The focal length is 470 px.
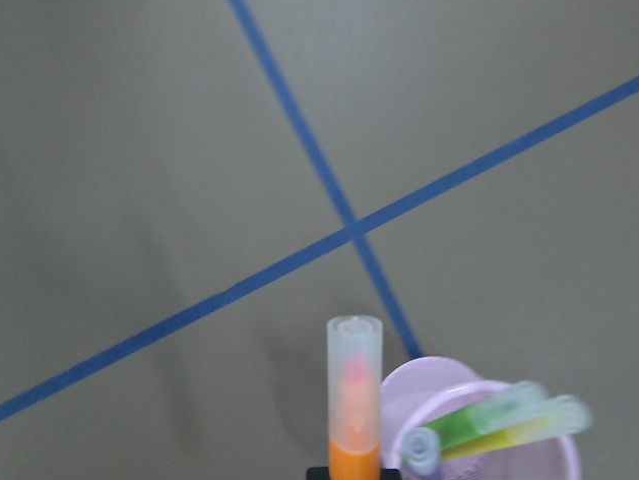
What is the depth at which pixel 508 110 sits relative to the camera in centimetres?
38.2

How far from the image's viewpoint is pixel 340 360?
0.536 ft

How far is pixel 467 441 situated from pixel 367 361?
0.12 meters

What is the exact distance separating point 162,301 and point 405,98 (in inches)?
9.80

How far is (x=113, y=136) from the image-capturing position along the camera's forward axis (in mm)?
372

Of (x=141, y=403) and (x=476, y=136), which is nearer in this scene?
(x=141, y=403)

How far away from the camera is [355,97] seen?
38.1 centimetres

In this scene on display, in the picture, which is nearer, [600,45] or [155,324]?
[155,324]

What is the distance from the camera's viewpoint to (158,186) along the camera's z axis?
36.7 centimetres

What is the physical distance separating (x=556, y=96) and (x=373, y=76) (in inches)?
5.93

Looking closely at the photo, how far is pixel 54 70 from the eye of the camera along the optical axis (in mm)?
378

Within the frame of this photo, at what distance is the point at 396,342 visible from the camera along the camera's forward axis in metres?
0.35

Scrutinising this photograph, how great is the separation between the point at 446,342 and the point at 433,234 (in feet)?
0.27

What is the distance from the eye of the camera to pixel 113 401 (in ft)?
1.12

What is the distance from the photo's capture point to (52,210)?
14.26 inches

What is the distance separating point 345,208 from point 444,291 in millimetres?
98

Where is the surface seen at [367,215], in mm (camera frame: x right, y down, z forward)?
(37, -19, 367)

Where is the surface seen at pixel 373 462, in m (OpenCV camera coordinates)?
(0.018, 0.074, 0.156)

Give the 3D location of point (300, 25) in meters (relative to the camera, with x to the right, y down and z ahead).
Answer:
(-0.016, -0.176, 0.389)

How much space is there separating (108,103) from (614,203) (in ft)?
1.34
